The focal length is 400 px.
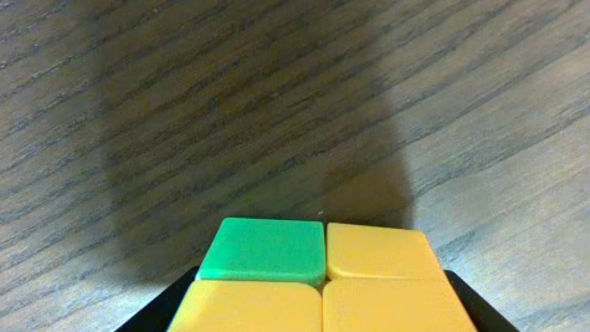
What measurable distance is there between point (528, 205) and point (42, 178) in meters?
0.122

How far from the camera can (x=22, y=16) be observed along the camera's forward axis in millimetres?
84

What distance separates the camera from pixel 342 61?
0.299 ft

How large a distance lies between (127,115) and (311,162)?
0.043 meters

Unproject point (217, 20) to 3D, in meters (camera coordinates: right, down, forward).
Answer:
(-0.016, -0.031, 0.087)

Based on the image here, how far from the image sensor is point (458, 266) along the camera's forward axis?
4.35 inches

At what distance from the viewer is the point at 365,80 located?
0.305 feet

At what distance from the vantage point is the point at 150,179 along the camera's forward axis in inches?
3.81

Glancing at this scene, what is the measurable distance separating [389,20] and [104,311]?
10.0 cm

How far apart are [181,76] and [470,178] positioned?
7.5cm

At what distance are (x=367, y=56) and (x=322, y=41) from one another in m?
0.011

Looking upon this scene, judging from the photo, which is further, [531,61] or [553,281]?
[553,281]

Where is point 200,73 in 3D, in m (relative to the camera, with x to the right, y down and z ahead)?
(-0.021, -0.020, 0.090)

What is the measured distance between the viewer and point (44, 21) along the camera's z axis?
85 millimetres

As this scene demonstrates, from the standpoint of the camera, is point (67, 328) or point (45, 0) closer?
point (45, 0)

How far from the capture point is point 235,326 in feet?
0.208

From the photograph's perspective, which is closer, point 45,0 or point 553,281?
point 45,0

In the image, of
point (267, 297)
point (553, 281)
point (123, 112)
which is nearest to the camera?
point (267, 297)

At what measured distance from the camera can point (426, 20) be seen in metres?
0.090

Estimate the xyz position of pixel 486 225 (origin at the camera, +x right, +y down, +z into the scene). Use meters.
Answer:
(0.052, 0.016, 0.107)

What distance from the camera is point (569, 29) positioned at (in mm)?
92

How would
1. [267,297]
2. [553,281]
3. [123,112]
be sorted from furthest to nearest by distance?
[553,281], [123,112], [267,297]
